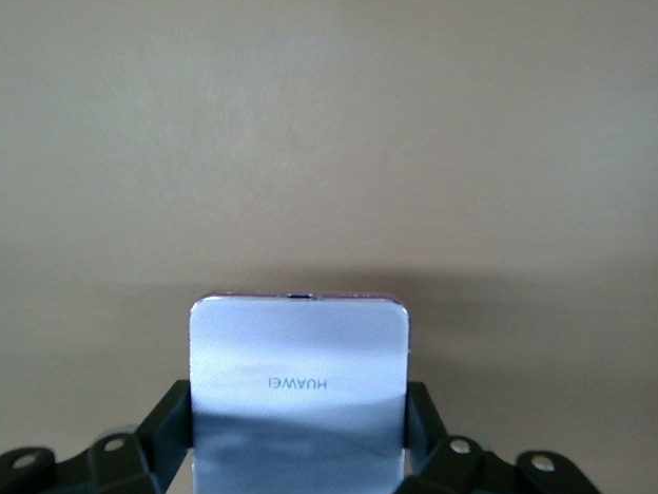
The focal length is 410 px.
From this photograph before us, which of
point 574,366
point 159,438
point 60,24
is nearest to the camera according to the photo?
point 159,438

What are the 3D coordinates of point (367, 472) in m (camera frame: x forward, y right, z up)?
(0.136, 0.013, -0.076)

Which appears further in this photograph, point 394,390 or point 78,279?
point 78,279

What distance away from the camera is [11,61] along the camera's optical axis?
20.5 cm

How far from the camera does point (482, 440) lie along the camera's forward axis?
0.23 metres

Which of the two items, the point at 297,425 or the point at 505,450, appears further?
the point at 505,450

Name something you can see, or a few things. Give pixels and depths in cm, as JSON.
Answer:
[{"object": "lilac-white phone", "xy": [297, 405], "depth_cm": 13.5}]

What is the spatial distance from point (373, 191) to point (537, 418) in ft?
0.52

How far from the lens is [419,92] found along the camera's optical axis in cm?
21.1

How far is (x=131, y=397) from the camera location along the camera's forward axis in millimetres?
221

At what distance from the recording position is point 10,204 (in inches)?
8.30

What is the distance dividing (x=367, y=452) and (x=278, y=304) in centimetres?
5.8

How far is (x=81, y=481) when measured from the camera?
0.10 metres

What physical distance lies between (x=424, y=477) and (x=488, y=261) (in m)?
0.15

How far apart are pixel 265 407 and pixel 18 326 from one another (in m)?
0.17

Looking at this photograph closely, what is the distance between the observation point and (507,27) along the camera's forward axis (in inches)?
8.22

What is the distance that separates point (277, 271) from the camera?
217 millimetres

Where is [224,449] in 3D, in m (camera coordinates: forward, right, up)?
(0.136, -0.035, -0.068)
